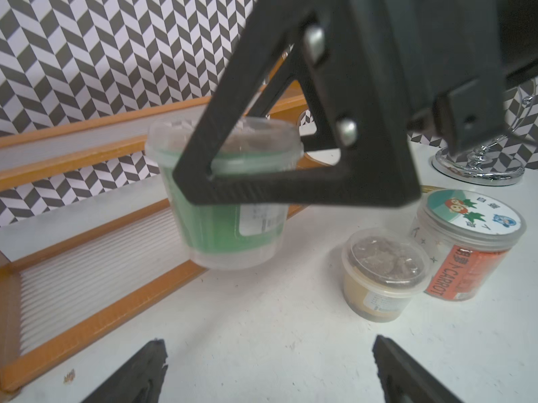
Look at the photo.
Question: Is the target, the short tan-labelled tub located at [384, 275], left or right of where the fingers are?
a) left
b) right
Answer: b) right

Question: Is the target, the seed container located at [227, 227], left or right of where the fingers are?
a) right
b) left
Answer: b) left

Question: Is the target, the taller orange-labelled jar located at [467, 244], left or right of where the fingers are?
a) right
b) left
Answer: a) right

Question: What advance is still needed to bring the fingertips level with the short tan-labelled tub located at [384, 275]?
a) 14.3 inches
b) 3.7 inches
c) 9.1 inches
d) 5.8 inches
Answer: b) 3.7 inches

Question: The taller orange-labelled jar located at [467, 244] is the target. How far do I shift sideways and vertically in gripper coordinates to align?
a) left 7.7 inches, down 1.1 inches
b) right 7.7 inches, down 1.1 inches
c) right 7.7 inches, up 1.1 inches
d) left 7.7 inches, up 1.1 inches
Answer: b) right 7.7 inches, down 1.1 inches

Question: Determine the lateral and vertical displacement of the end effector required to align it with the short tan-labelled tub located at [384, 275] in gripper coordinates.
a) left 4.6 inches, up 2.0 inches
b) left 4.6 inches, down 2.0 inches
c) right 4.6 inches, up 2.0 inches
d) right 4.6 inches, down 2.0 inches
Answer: d) right 4.6 inches, down 2.0 inches

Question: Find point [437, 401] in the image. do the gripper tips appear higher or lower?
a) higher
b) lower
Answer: a) higher

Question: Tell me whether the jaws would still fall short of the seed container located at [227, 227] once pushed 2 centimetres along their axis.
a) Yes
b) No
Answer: a) Yes

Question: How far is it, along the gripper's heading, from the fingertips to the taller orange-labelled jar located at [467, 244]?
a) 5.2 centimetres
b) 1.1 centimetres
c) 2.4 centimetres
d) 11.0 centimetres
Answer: d) 11.0 centimetres

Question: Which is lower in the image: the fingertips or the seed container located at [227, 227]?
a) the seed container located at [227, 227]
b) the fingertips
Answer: b) the fingertips

